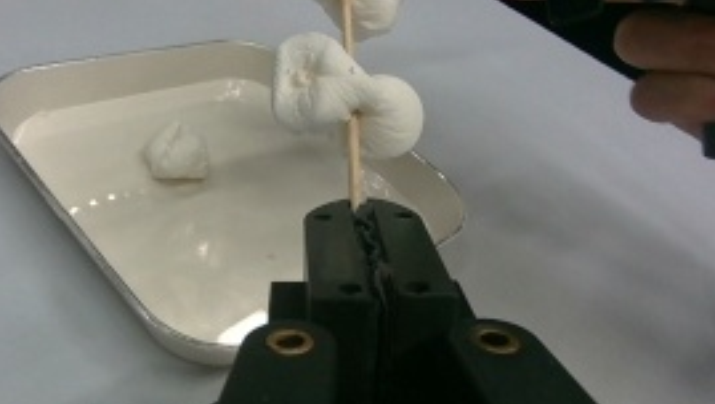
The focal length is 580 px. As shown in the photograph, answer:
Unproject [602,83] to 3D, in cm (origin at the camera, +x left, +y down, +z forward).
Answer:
(-19.4, -9.4, 48.5)

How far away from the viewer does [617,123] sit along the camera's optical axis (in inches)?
17.07

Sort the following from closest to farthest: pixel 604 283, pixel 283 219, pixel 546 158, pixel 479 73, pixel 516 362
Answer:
pixel 516 362 < pixel 283 219 < pixel 604 283 < pixel 546 158 < pixel 479 73

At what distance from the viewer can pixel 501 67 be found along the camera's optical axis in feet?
1.434

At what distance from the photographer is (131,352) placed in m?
0.162

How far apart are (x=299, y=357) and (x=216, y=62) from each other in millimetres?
240

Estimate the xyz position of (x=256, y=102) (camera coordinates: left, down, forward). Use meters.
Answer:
(0.050, -0.049, 0.285)

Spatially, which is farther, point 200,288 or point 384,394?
point 200,288

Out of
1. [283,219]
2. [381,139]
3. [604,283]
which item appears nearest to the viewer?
[381,139]

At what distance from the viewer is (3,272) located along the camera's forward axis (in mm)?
167

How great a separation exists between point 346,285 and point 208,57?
22.5 cm

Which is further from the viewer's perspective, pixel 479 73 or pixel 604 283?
pixel 479 73

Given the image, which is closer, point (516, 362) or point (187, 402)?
point (516, 362)

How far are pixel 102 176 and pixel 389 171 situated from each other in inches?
4.89

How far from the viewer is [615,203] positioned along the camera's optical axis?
0.339 m

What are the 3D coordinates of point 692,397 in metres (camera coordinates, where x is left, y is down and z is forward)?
(-0.132, 0.077, 0.236)

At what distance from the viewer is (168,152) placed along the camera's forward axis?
21.7 centimetres

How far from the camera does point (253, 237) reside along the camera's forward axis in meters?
0.213

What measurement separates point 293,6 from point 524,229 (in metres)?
0.220

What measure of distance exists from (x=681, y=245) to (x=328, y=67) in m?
0.272

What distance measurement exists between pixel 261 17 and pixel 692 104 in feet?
0.835

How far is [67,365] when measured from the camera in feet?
0.498

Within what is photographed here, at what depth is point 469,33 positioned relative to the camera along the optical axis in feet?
1.546
